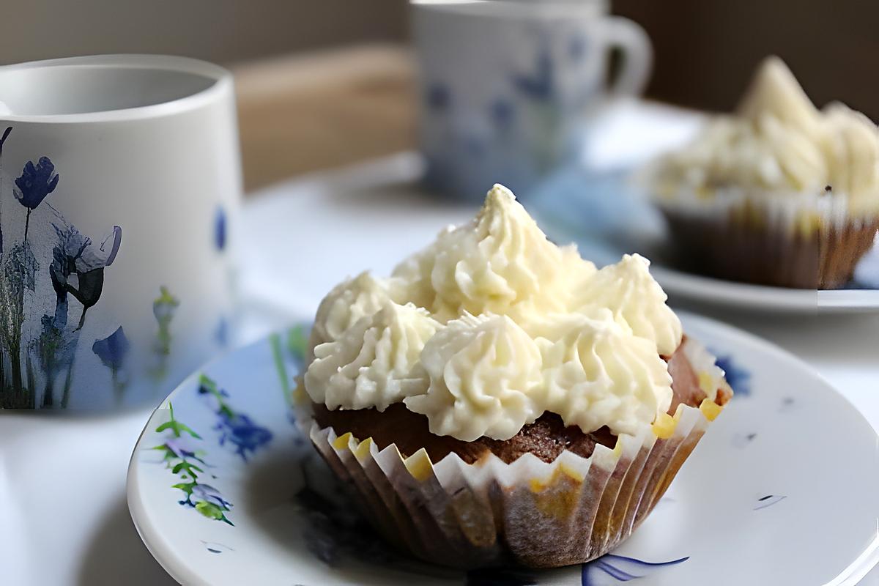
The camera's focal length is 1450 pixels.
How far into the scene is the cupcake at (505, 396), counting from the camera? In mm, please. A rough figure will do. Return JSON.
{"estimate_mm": 235}
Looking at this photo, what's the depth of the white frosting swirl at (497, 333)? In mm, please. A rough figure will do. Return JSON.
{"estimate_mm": 238}
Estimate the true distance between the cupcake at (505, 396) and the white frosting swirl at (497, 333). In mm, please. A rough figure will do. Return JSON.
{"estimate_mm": 11}
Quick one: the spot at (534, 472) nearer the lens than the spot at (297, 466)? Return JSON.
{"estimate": true}
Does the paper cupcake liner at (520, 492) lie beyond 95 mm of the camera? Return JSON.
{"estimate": true}
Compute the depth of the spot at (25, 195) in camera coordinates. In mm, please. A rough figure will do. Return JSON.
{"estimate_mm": 265}
